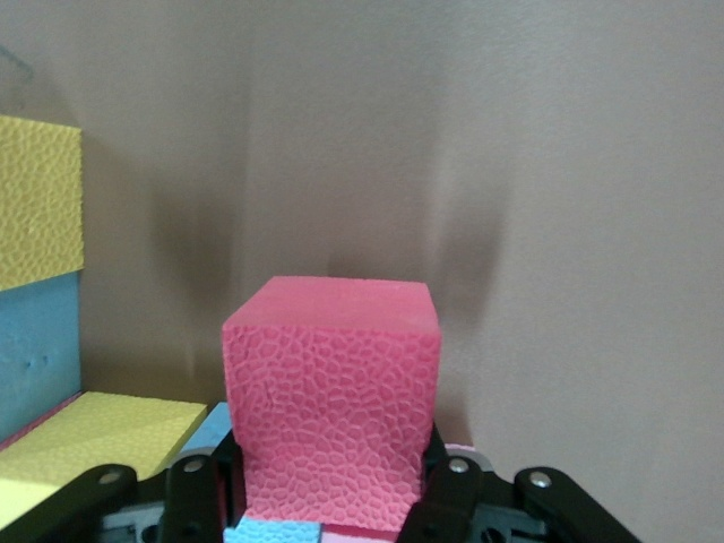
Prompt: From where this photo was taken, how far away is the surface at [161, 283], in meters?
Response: 0.191 m

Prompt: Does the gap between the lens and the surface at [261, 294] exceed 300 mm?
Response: no

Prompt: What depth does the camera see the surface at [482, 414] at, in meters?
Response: 0.192 m

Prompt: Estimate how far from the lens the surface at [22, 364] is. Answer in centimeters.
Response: 17.1 cm

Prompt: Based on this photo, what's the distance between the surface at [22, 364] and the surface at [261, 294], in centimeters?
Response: 10.8 cm

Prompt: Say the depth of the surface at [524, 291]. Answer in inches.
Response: 7.1 in

